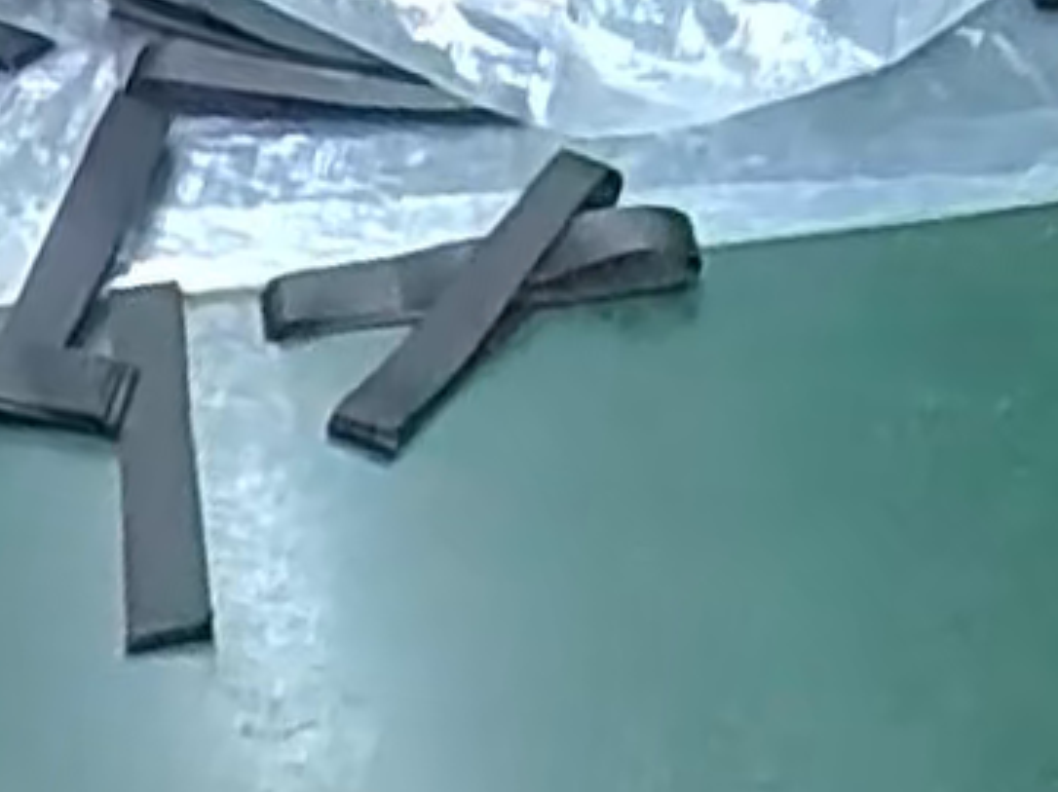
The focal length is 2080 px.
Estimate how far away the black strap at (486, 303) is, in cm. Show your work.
Edge pixels: (600, 161), (353, 446)
Physical size ≈ 8.1 cm
Apparent size = sqrt((600 - 353)^2 + (446 - 161)^2) = 377 px
Depth = focal length * physical size / apparent size = 2080 * 8.1 / 377 = 44.7 cm
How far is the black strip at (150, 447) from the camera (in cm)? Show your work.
Edge pixels: (143, 287), (170, 648)
Physical size ≈ 7.3 cm
Apparent size = sqrt((170 - 143)^2 + (648 - 287)^2) = 362 px
Depth = focal length * physical size / apparent size = 2080 * 7.3 / 362 = 41.9 cm
